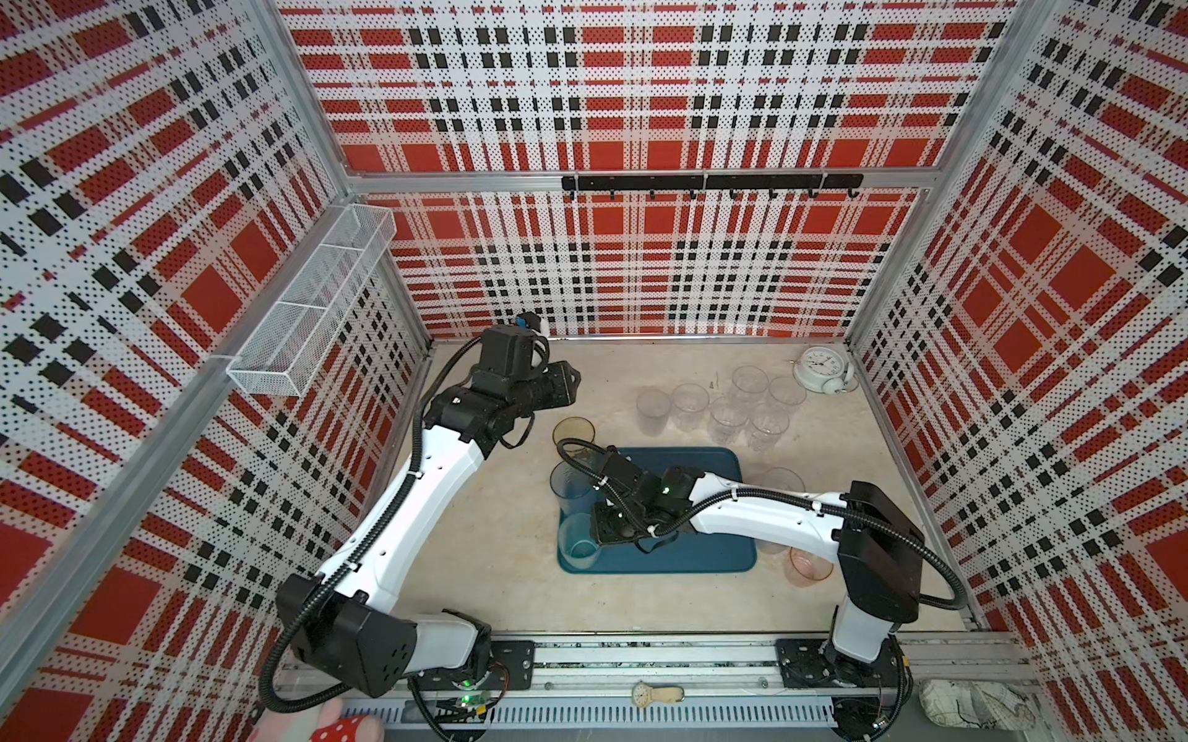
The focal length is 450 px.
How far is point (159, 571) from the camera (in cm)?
55.8
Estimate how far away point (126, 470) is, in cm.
51.3
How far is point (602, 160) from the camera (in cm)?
90.4
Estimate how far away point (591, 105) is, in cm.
81.9
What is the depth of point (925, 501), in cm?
98.3
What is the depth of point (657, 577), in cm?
84.6
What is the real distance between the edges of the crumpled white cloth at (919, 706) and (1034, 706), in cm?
16.8
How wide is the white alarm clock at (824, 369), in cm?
13.9
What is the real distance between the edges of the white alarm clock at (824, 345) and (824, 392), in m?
0.130
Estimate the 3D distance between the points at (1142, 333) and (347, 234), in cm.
129.2
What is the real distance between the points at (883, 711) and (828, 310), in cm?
87.7
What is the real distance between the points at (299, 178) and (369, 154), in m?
0.138
